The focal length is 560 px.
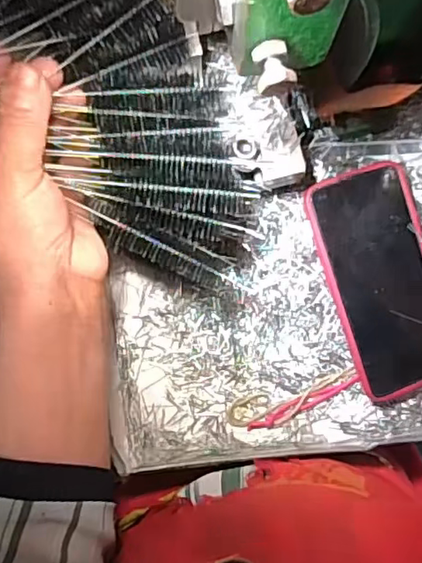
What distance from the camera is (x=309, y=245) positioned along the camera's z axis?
40.0cm

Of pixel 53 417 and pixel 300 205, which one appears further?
pixel 300 205

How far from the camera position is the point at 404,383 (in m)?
0.397

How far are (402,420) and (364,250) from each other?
132 millimetres

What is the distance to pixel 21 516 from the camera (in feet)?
0.942

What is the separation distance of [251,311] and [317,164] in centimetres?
11.1

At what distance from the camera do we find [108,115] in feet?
1.094

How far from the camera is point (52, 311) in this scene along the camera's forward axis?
29.0 centimetres

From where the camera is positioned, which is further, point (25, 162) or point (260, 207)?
point (260, 207)

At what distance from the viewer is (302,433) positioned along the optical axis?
15.80 inches

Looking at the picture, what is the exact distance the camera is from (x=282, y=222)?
1.315 ft

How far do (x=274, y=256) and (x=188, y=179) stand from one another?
84 mm

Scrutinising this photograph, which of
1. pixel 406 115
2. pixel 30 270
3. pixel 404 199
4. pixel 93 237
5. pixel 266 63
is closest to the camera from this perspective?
pixel 266 63

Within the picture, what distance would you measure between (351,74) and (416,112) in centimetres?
12.2

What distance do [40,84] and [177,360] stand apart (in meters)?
0.189

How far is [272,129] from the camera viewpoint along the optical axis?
1.170 feet

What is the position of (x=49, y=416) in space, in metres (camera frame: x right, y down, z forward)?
(-0.083, 0.071, 0.296)

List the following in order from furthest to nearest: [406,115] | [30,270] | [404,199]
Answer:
[406,115] → [404,199] → [30,270]

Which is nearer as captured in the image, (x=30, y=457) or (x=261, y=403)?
(x=30, y=457)

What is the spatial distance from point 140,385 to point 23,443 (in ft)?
0.388

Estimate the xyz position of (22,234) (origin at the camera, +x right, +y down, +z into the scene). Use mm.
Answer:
(-87, -20, 286)

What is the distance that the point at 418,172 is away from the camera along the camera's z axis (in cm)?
42.8

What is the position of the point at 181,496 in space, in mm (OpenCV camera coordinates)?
(-21, 149, 375)
